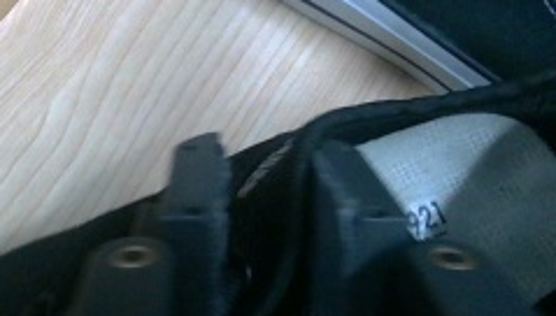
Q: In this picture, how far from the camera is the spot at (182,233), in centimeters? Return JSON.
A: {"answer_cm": 7.8}
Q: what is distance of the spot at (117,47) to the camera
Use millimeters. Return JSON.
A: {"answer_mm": 210}
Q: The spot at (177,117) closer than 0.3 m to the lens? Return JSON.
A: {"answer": true}
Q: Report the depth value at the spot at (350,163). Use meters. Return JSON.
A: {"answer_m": 0.100}
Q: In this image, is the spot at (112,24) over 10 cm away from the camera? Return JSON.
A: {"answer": true}
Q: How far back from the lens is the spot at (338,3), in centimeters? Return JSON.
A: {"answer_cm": 20.2}
